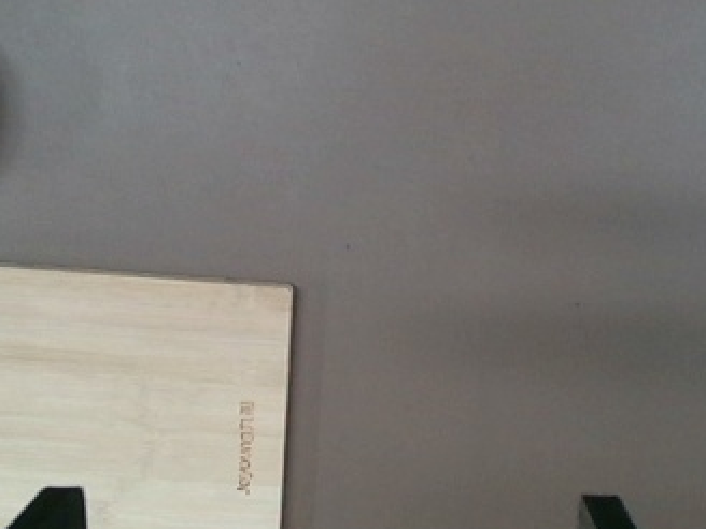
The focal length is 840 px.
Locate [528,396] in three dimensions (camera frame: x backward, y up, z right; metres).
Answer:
(-0.604, -0.095, 0.127)

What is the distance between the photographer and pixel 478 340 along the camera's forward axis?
0.60m

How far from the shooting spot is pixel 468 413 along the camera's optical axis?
1.994 ft

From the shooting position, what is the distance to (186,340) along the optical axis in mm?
592

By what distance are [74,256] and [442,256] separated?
260 mm

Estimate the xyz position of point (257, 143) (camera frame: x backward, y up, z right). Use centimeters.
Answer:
(-58.0, 8.5, -6.6)

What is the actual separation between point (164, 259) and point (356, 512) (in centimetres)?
23.3

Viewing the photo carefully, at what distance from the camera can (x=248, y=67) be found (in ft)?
1.87

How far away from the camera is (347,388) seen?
0.61 metres

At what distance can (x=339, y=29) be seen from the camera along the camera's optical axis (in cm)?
56.4

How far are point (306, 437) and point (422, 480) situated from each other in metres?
0.09

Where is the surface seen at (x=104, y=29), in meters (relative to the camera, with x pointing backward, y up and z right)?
(-0.570, 0.162, -0.170)

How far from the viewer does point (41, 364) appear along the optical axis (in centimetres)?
60.0

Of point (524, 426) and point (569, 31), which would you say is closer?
point (569, 31)

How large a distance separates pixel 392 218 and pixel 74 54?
0.809ft

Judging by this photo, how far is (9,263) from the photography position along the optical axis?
0.60 metres

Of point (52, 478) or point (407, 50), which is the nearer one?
point (407, 50)

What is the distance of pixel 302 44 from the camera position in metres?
0.57

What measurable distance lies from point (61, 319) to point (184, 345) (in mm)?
88

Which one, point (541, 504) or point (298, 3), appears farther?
point (541, 504)

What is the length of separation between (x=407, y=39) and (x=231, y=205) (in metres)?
0.17
